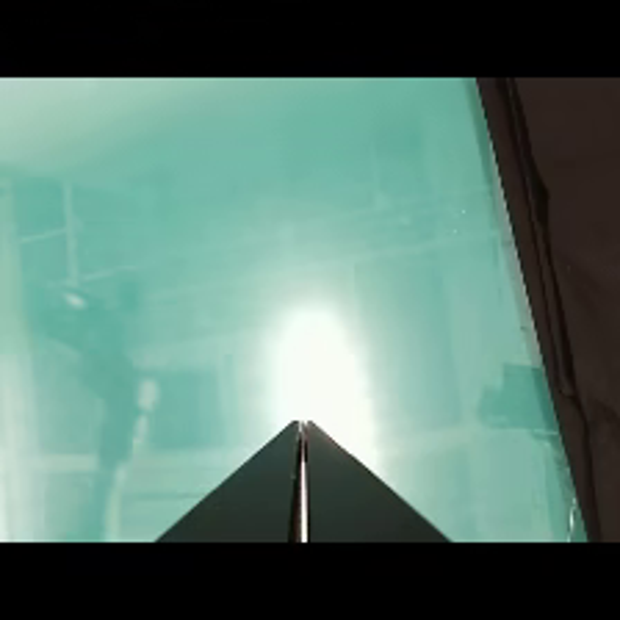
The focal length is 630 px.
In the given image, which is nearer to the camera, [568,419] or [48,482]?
[568,419]

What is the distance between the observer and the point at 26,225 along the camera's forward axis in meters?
0.468

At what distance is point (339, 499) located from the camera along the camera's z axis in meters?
0.119

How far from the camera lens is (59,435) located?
0.455 meters

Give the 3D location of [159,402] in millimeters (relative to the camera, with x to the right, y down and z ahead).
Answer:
(-74, 39, 425)

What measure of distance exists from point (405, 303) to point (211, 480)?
168 mm

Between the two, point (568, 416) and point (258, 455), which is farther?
point (568, 416)

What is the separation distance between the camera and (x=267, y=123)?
1.294ft

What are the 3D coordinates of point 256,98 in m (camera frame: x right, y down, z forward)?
(-0.008, -0.154, 0.397)

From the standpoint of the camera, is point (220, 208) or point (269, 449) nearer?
point (269, 449)

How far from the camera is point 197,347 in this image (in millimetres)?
413

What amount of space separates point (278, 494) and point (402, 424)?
25.2cm

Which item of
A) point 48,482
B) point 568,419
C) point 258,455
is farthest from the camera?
point 48,482

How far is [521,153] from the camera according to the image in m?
0.336

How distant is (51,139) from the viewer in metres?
0.460

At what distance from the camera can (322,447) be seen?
14.6cm

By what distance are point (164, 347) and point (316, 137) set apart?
0.166 meters

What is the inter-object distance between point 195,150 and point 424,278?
0.567ft

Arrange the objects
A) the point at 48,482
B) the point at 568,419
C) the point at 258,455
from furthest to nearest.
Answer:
the point at 48,482 > the point at 568,419 > the point at 258,455

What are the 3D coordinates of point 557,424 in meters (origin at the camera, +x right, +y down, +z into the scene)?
(0.150, 0.042, 0.331)

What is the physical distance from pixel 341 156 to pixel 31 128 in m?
0.240

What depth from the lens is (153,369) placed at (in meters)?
0.427

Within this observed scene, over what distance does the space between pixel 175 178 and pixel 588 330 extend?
265 millimetres
